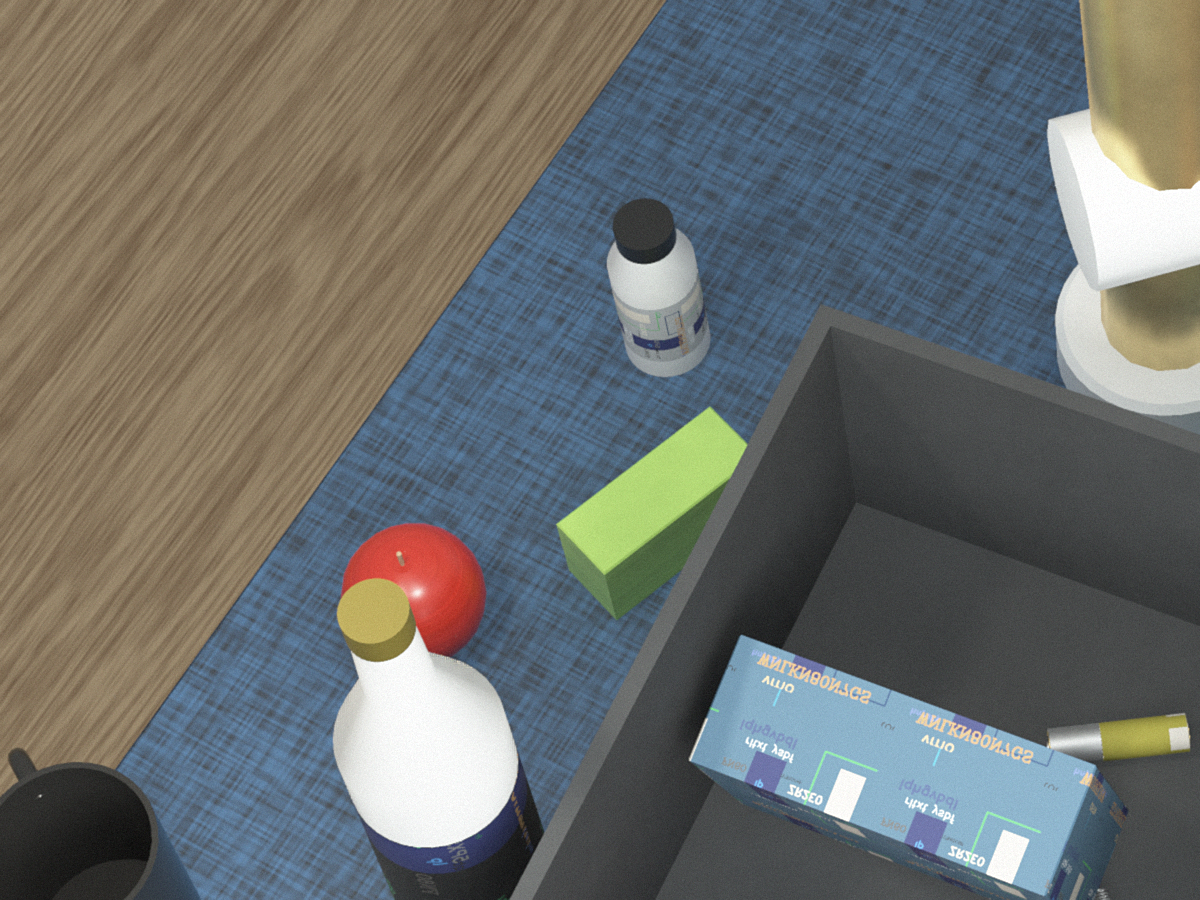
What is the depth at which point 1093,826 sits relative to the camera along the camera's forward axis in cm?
178.5

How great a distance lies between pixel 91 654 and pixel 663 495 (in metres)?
1.158

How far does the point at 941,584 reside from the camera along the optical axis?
1946mm

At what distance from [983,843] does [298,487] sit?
137.3 centimetres

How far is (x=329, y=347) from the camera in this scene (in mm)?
3120

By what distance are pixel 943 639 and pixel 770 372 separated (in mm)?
177

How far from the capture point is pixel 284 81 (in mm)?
3253

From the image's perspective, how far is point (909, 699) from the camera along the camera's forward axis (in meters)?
1.780

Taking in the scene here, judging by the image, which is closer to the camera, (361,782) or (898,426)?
(361,782)

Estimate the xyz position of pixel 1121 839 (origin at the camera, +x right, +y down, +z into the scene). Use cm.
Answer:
(24.3, 18.2, 186.8)

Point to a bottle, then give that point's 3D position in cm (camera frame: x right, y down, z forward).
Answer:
(429,760), at (-7.2, 13.2, 170.0)

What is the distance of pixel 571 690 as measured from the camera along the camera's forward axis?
6.385 feet

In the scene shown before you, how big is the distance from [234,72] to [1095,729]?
154.7cm

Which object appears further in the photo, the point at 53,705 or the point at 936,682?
the point at 53,705

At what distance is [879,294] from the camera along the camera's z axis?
203.6cm

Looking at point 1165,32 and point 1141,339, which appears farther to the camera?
point 1141,339

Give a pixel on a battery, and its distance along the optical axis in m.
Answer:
(1122, 738), 1.874 m

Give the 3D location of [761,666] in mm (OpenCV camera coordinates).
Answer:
(73, 97, 1802)

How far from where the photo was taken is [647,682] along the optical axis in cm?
175.6
